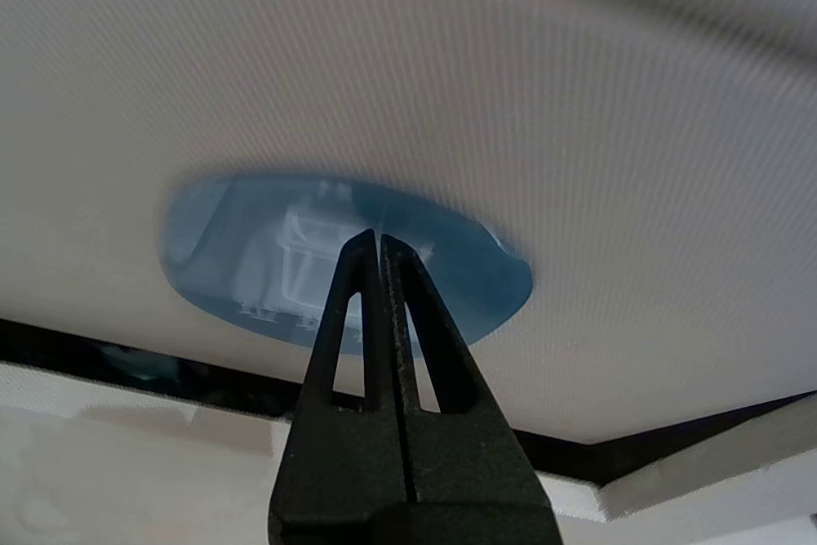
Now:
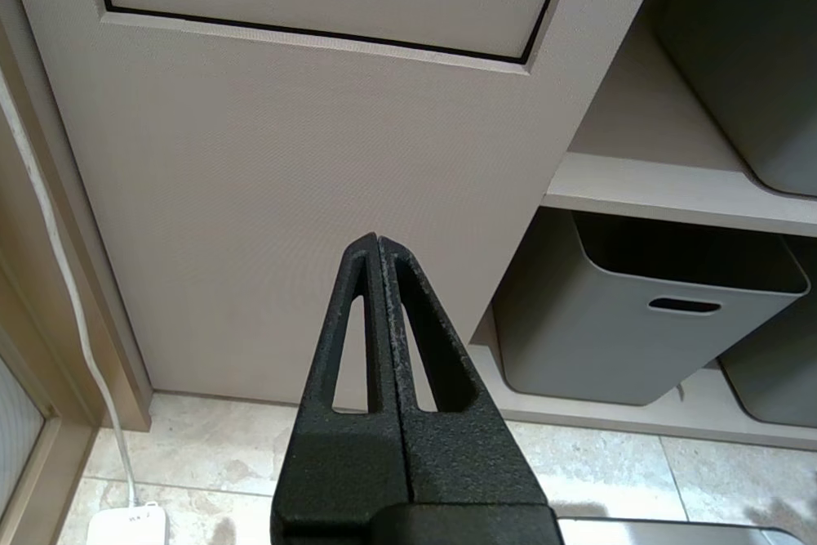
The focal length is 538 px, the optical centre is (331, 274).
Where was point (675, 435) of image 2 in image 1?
out of view
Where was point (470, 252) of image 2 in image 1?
out of view
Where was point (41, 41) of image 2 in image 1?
out of view
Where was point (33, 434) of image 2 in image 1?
out of view
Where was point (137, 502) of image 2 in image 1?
out of view
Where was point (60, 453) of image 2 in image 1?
out of view
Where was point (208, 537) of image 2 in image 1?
out of view
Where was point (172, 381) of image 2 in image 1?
out of view
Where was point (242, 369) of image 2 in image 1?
out of view
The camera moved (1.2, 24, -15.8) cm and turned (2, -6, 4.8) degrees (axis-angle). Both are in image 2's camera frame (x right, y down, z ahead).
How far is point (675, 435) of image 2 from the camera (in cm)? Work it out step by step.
In image 1: out of view, so can't triangulate
Estimated depth ≈ 83.0 cm
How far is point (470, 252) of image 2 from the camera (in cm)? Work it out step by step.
In image 1: out of view, so can't triangulate
Estimated depth ≈ 52.3 cm
